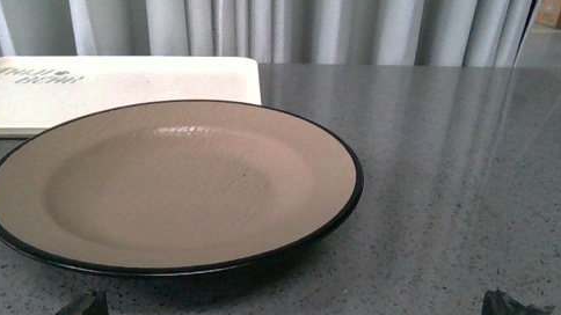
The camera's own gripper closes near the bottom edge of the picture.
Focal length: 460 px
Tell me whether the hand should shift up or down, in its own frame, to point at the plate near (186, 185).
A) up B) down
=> B
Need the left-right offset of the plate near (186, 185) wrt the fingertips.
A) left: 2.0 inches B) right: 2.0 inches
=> A
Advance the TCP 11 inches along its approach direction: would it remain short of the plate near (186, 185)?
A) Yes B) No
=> B
